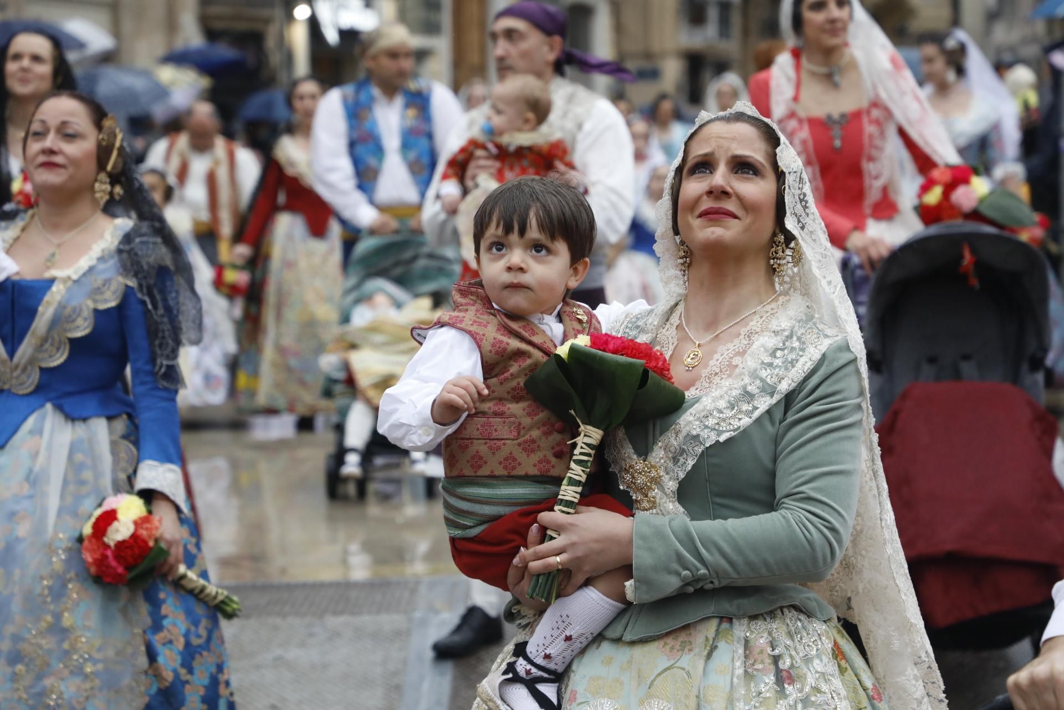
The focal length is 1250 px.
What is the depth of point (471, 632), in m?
4.305
